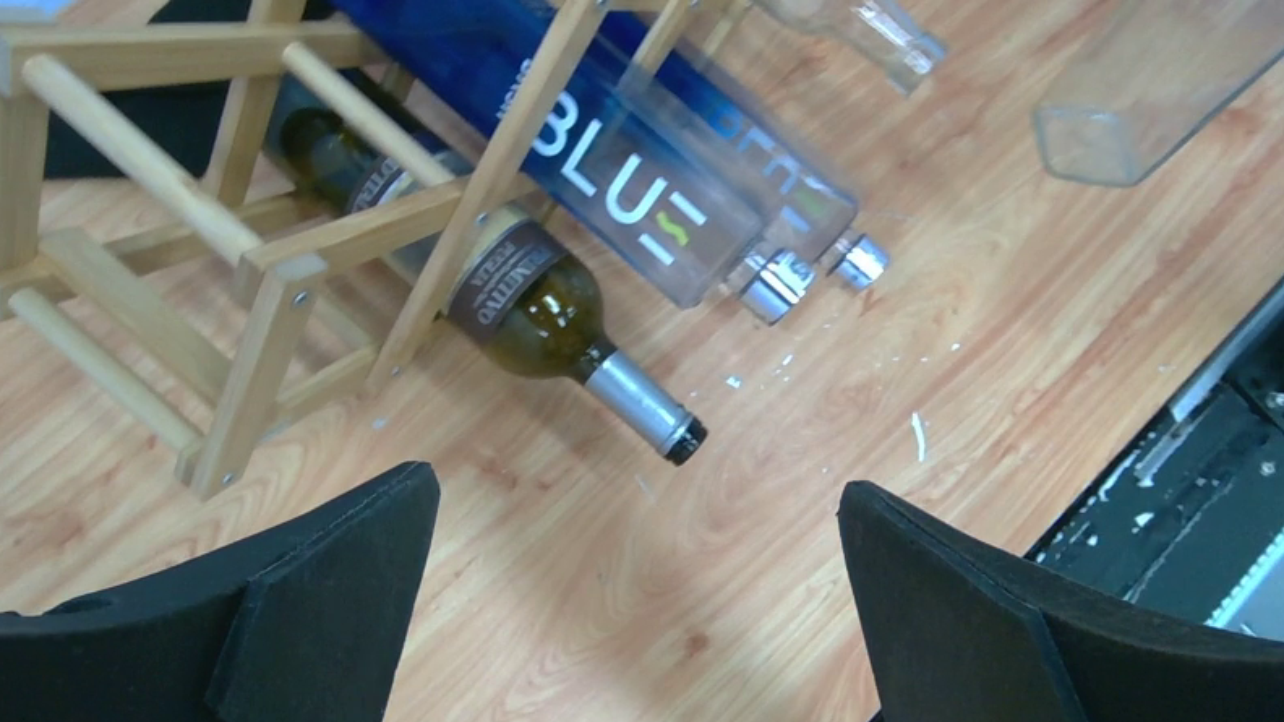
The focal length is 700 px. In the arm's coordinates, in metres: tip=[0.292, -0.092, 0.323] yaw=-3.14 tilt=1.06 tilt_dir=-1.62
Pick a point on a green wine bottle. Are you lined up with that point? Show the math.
Green wine bottle: at (522, 307)
Going straight down, the gripper lands at: (592, 513)
Error right in the image ≈ -0.043 m
Error up in the image ≈ 0.099 m
Image right, in the arm's axes = (cos(yaw), sin(yaw)) = (cos(-3.14), sin(-3.14)) = (-1.000, -0.002)
Image up, in the arm's axes = (-sin(yaw), cos(yaw)) = (0.002, -1.000)
Move = error right × image right + error up × image up = -0.043 × (-1.000, -0.002) + 0.099 × (0.002, -1.000) = (0.043, -0.099) m
New position = tip + move = (0.292, -0.092) + (0.043, -0.099) = (0.335, -0.191) m
Distance to move = √(0.043² + (-0.099)²) = 0.108 m
Lined up (within 0.02 m)? 0.108 ≥ 0.02, so no
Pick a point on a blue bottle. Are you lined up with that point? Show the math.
Blue bottle: at (714, 211)
Going straight down, the gripper lands at: (592, 513)
Error right in the image ≈ 0.043 m
Error up in the image ≈ 0.127 m
Image right, in the arm's axes = (cos(yaw), sin(yaw)) = (cos(-3.14), sin(-3.14)) = (-1.000, -0.002)
Image up, in the arm's axes = (-sin(yaw), cos(yaw)) = (0.002, -1.000)
Move = error right × image right + error up × image up = 0.043 × (-1.000, -0.002) + 0.127 × (0.002, -1.000) = (-0.043, -0.127) m
New position = tip + move = (0.292, -0.092) + (-0.043, -0.127) = (0.249, -0.219) m
Distance to move = √((-0.043)² + (-0.127)²) = 0.134 m
Lined up (within 0.02 m)? 0.134 ≥ 0.02, so no
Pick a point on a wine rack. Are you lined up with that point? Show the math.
Wine rack: at (46, 64)
Going straight down, the gripper lands at: (592, 513)
Error right in the image ≈ -0.185 m
Error up in the image ≈ 0.130 m
Image right, in the arm's axes = (cos(yaw), sin(yaw)) = (cos(-3.14), sin(-3.14)) = (-1.000, -0.002)
Image up, in the arm's axes = (-sin(yaw), cos(yaw)) = (0.002, -1.000)
Move = error right × image right + error up × image up = -0.185 × (-1.000, -0.002) + 0.130 × (0.002, -1.000) = (0.185, -0.130) m
New position = tip + move = (0.292, -0.092) + (0.185, -0.130) = (0.477, -0.222) m
Distance to move = √(0.185² + (-0.130)²) = 0.226 m
Lined up (within 0.02 m)? 0.226 ≥ 0.02, so no
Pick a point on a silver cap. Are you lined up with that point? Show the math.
Silver cap: at (856, 258)
Going straight down, the gripper lands at: (592, 513)
Error right in the image ≈ 0.146 m
Error up in the image ≈ 0.148 m
Image right, in the arm's axes = (cos(yaw), sin(yaw)) = (cos(-3.14), sin(-3.14)) = (-1.000, -0.002)
Image up, in the arm's axes = (-sin(yaw), cos(yaw)) = (0.002, -1.000)
Move = error right × image right + error up × image up = 0.146 × (-1.000, -0.002) + 0.148 × (0.002, -1.000) = (-0.146, -0.148) m
New position = tip + move = (0.292, -0.092) + (-0.146, -0.148) = (0.146, -0.240) m
Distance to move = √((-0.146)² + (-0.148)²) = 0.208 m
Lined up (within 0.02 m)? 0.208 ≥ 0.02, so no
